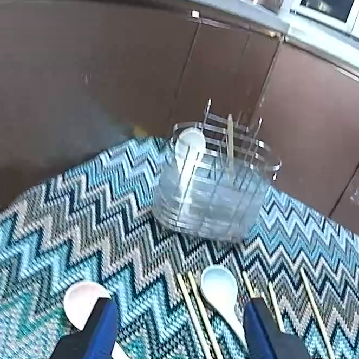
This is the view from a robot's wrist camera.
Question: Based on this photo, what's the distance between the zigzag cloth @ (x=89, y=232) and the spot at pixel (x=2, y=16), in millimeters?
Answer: Around 288 mm.

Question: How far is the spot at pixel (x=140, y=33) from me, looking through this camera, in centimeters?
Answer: 52.1 cm, roughly.

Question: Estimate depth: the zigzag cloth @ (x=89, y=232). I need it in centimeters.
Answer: The zigzag cloth @ (x=89, y=232) sits about 40.7 cm away.

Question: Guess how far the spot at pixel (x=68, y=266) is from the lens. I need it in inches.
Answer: Roughly 13.8 in.

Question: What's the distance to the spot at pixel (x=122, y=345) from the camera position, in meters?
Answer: It's 0.286 m away.

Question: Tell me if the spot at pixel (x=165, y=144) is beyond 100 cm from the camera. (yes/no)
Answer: No

